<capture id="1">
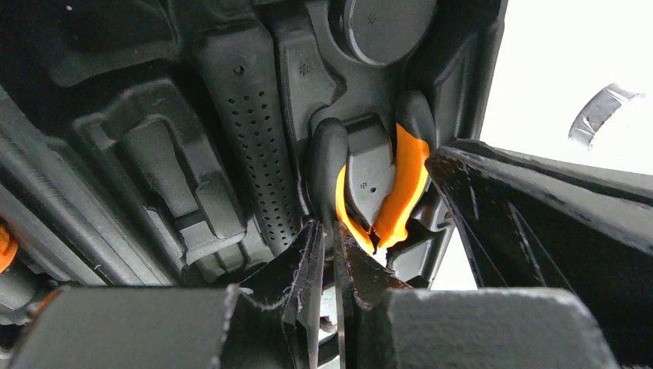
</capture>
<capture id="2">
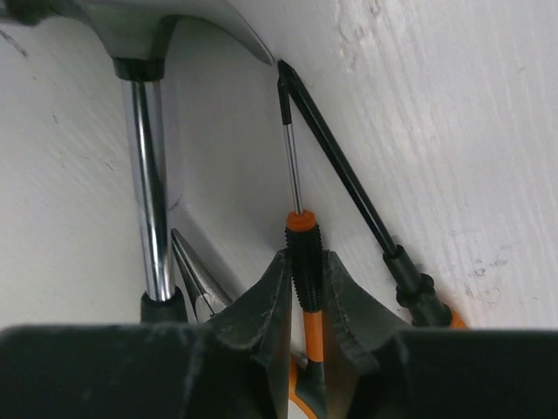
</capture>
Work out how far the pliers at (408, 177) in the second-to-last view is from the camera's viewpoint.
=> 15.4 cm.
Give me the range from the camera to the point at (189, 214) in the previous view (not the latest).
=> 12.1 cm.
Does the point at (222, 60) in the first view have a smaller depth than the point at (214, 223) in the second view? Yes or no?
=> Yes.
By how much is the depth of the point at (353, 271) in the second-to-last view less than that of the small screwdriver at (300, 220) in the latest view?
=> 5.2 cm.
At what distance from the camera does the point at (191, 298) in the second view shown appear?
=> 15.7 cm.
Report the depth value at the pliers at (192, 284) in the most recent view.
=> 15.6 cm.
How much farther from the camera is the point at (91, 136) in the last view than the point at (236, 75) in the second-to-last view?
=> 3.5 cm.
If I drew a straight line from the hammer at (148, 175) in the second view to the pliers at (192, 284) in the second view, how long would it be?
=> 5.2 cm.
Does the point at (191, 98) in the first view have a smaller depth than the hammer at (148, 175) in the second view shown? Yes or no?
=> Yes.
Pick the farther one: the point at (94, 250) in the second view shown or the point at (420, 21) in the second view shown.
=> The point at (94, 250) in the second view shown.
